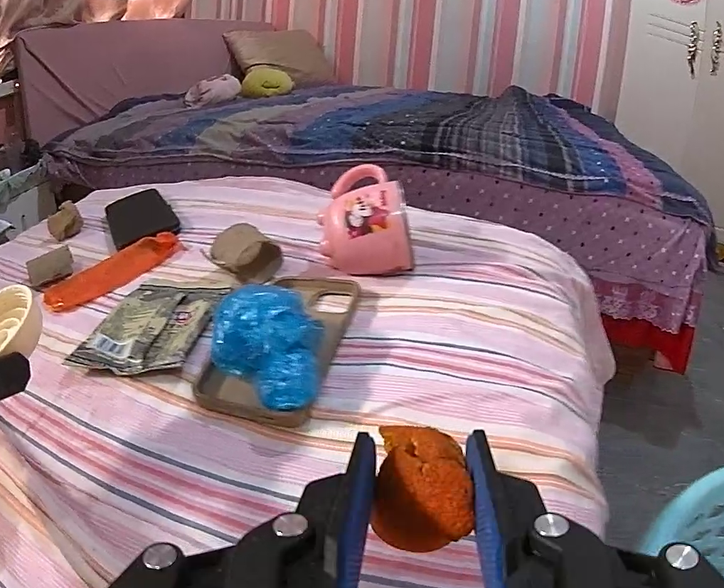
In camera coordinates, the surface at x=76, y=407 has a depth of 23.5 cm.
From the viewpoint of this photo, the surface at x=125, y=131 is 127.5 cm away.
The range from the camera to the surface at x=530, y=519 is 7.4 cm.
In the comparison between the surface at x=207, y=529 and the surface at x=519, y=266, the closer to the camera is the surface at x=207, y=529.
